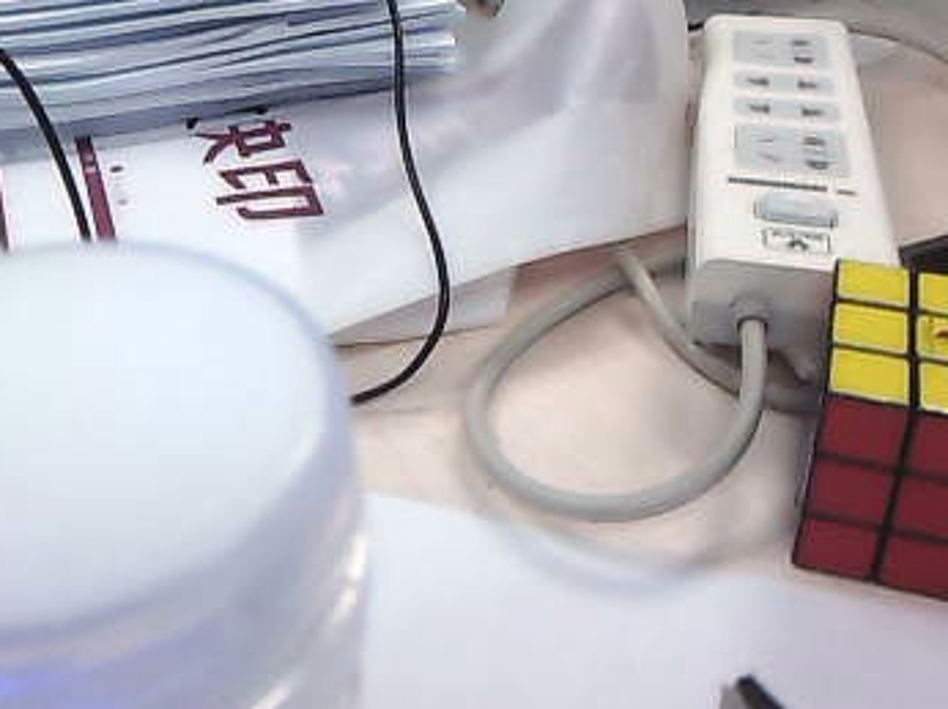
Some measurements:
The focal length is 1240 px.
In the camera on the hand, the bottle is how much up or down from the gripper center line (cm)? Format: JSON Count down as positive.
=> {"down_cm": -2.9}
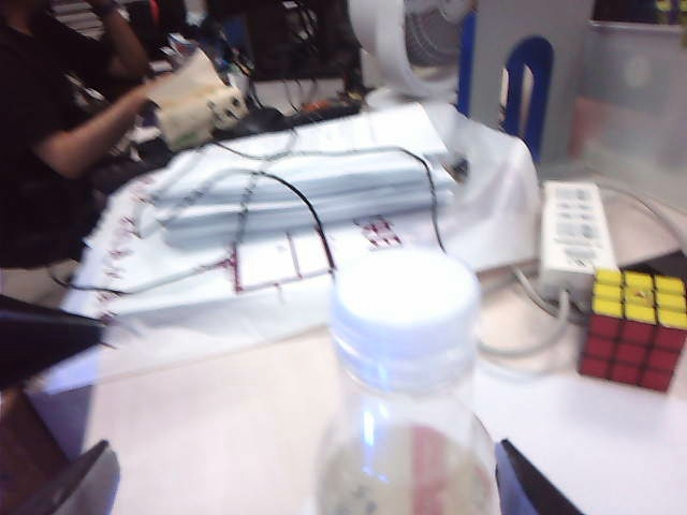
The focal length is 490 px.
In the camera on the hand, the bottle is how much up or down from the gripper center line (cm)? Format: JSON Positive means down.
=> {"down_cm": 3.7}
